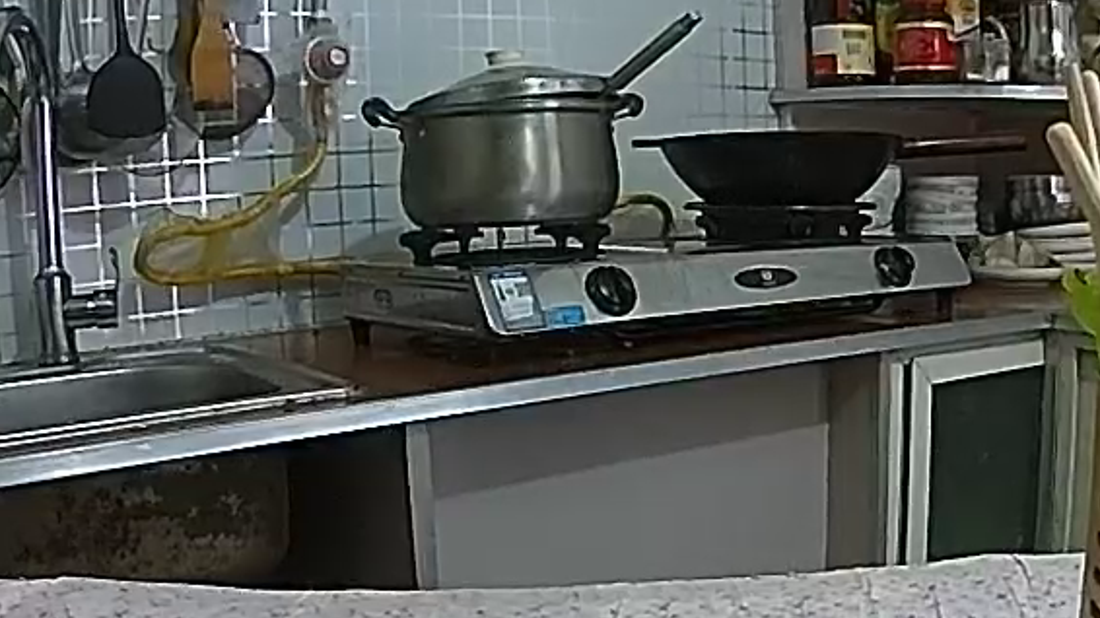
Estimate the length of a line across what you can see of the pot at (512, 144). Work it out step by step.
True span ≈ 18.0 cm
Edge pixels: (528, 64), (564, 228)
Apparent span = √((564 − 528)² + (228 − 64)²) = 168 px
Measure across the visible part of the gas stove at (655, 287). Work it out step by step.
True span ≈ 76.4 cm
Edge pixels: (345, 302), (966, 273)
Apparent span = √((966 − 345)² + (302 − 273)²) = 622 px
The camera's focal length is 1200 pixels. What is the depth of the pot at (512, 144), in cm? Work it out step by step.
Depth = focal length × true span / apparent span = 1200 × 18.0 / 168 = 128.6 cm
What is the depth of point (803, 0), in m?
1.909
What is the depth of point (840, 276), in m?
1.355
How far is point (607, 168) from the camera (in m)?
1.304
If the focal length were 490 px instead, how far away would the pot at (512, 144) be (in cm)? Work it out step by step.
Depth = focal length × true span / apparent span = 490 × 18.0 / 168 = 52.5 cm
